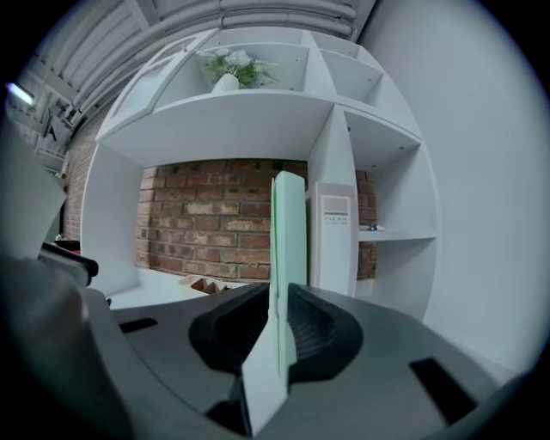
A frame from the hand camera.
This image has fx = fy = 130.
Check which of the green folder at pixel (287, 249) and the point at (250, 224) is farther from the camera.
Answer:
point at (250, 224)
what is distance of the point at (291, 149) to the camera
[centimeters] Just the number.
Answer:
37.0
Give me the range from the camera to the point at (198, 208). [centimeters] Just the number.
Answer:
46.3
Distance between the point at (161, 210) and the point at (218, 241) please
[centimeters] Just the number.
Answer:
31.4
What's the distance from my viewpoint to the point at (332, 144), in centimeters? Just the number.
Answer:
23.3
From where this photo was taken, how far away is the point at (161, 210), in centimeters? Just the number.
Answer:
45.5
